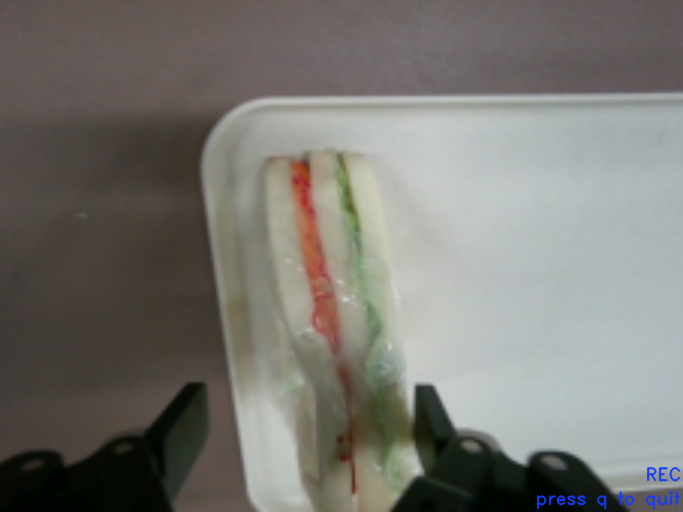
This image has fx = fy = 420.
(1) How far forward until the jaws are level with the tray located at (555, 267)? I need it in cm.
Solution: approx. 8.2 cm
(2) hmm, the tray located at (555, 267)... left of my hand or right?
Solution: right
